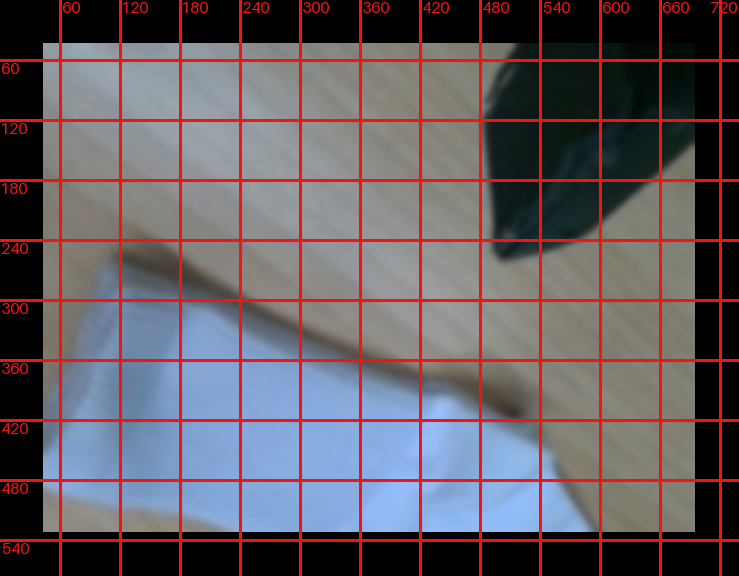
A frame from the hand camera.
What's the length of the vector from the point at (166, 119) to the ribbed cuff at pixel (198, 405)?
3.2 inches.

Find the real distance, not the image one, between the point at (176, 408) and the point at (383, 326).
2.5 inches.

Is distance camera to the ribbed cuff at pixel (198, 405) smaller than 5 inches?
Nope.

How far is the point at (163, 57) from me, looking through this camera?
6.0 inches.

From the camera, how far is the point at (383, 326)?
7.9 inches.

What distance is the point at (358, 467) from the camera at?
8.4 inches.

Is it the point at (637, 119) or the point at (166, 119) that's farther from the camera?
The point at (166, 119).

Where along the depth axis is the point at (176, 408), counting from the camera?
7.5 inches.

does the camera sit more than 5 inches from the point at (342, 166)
Yep.

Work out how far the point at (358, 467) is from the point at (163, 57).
5.2 inches.

